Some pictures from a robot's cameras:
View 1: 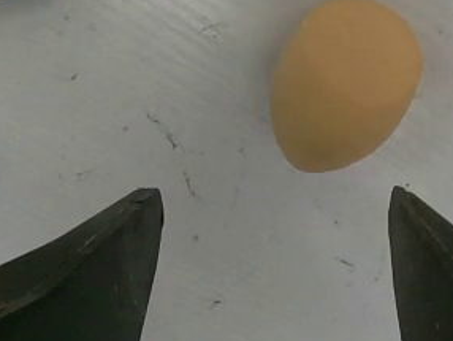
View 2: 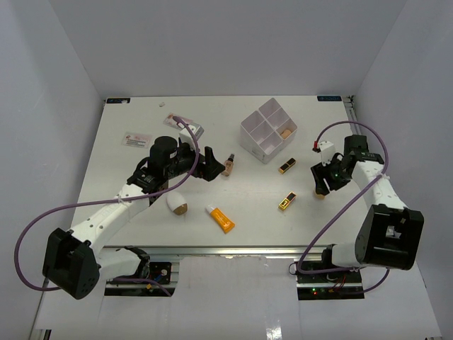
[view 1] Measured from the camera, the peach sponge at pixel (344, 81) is 17 cm away.
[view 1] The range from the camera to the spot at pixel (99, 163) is 23 cm.
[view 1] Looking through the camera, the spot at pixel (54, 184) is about 24 cm away.
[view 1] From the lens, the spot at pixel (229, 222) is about 23 cm away.
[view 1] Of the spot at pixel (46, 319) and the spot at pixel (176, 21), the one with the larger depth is the spot at pixel (176, 21).
